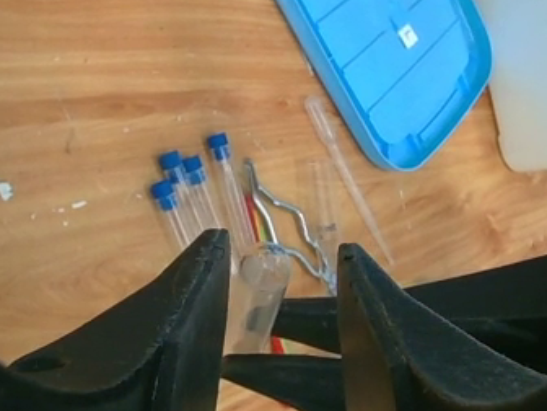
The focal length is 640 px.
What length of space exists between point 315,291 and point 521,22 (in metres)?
0.356

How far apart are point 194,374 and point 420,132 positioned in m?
0.496

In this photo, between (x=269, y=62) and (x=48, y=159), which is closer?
(x=48, y=159)

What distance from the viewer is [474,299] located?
0.585 feet

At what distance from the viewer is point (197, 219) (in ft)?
1.333

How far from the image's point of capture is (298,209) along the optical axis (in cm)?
46.2

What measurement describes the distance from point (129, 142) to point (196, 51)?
84 millimetres

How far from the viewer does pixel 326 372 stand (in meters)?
0.182

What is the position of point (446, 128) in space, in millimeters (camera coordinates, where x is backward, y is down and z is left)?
(-580, -71, -160)

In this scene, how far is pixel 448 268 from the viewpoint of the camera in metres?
0.583

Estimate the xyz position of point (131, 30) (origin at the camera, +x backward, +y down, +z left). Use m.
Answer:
(-0.391, -0.109, 0.088)

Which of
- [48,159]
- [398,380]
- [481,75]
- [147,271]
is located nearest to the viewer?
[398,380]

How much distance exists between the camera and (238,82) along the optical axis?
443 millimetres

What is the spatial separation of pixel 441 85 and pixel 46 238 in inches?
15.67

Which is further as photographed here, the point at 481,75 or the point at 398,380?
the point at 481,75

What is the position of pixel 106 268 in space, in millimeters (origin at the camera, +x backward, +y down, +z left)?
(-365, 35, 95)

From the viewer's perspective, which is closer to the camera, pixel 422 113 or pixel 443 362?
pixel 443 362

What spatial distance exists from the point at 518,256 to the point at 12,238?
1.706ft

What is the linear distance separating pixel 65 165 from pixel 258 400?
0.644 ft

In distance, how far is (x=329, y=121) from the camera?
0.497 metres

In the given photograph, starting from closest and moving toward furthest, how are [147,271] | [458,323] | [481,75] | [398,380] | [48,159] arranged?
[398,380] < [458,323] < [48,159] < [147,271] < [481,75]

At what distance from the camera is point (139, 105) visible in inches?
15.31

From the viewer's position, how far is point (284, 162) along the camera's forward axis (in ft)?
1.521
